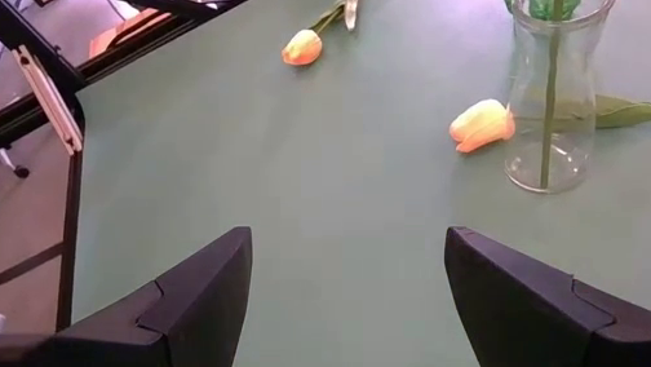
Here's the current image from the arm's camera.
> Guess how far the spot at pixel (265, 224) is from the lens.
365 mm
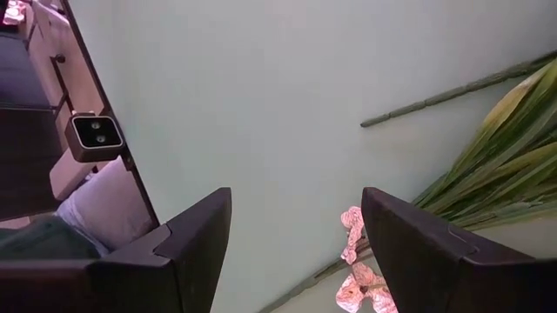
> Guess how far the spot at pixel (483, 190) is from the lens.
141 mm
